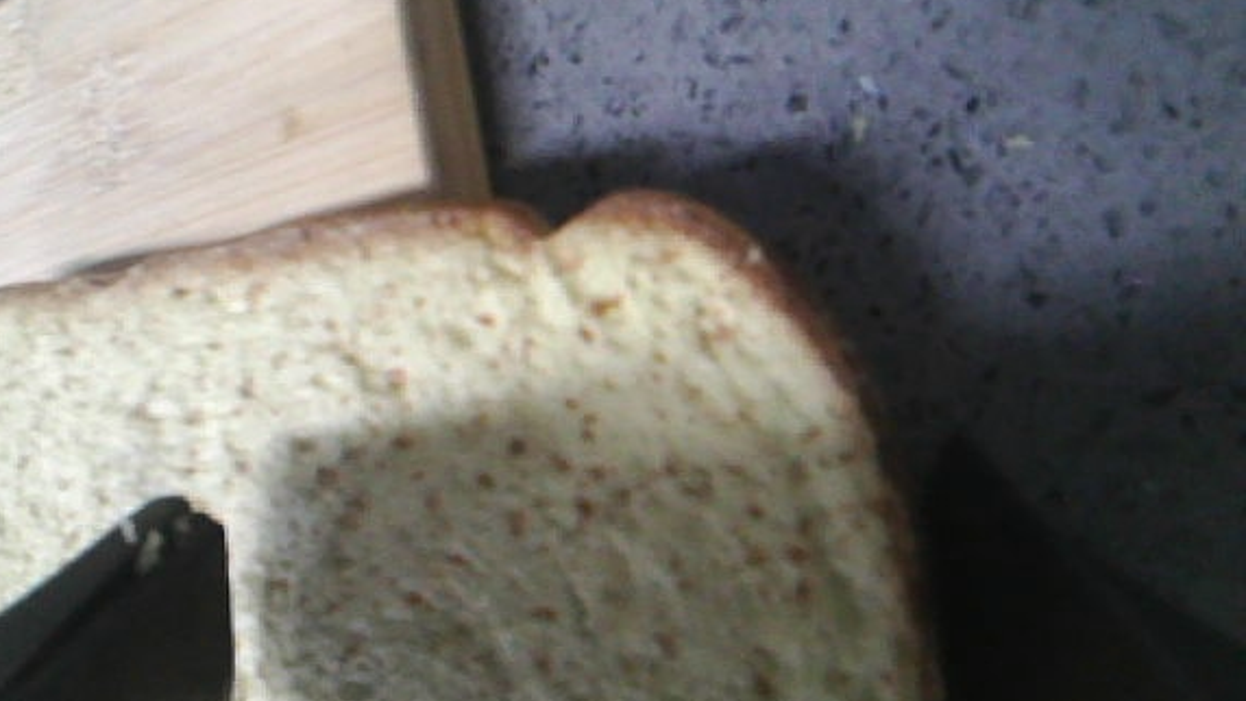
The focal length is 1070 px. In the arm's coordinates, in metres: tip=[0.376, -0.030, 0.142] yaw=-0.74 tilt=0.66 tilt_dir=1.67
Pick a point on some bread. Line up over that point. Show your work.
Bread: pixel (508, 519)
Where the gripper would land: (569, 567)
Gap right in the picture ≈ -0.007 m
Gap up in the picture ≈ 0.005 m
Picture right, in the arm's axes = (cos(yaw), sin(yaw)) = (cos(-0.74), sin(-0.74)) = (0.738, -0.674)
Picture up, in the arm's axes = (-sin(yaw), cos(yaw)) = (0.674, 0.738)
Move = gap right × picture right + gap up × picture up = -0.007 × (0.738, -0.674) + 0.005 × (0.674, 0.738) = (-0.002, 0.008) m
New position = tip + move = (0.376, -0.030) + (-0.002, 0.008) = (0.374, -0.022) m
Length of the move = √((-0.002)² + 0.008²) = 0.008 m
Lined up to begin with (within 0.02 m)? 0.008 < 0.02, so yes
